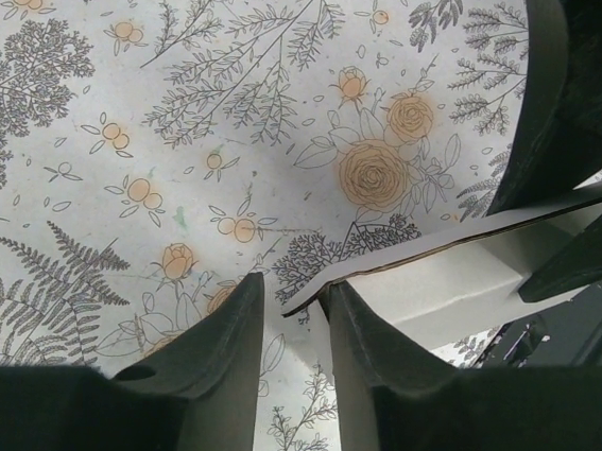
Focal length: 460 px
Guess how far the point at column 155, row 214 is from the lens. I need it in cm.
About 24.6 cm.
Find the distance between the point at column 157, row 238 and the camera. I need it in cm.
Roughly 24.4 cm from the viewpoint.
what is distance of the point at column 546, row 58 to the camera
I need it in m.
Close to 0.113 m.
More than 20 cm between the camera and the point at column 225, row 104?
Yes
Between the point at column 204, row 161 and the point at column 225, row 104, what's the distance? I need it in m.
I get 0.035 m.
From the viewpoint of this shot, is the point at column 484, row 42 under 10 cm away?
No
